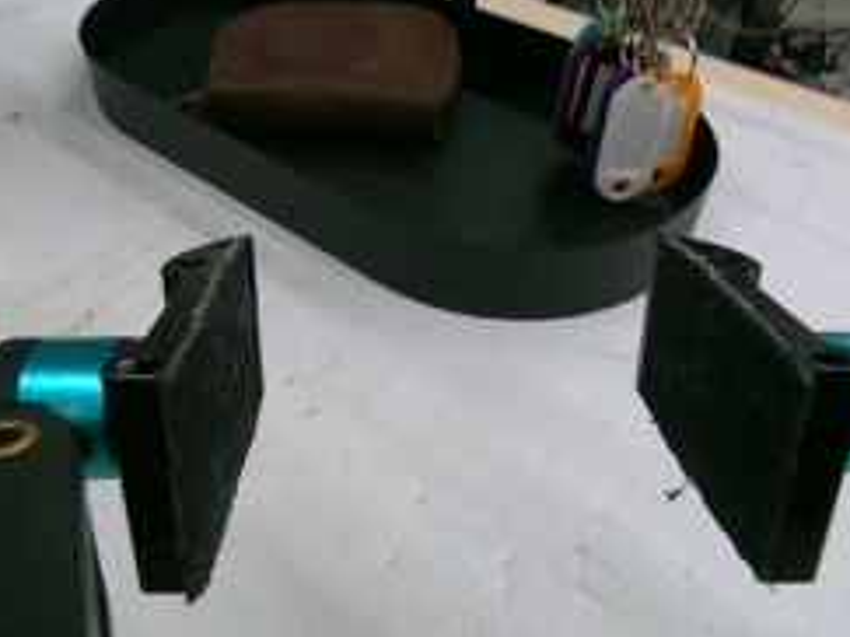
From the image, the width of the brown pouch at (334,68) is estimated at 10.6 cm.
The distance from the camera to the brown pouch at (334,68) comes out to 31.9 cm.
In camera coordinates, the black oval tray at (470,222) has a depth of 29.0 cm.
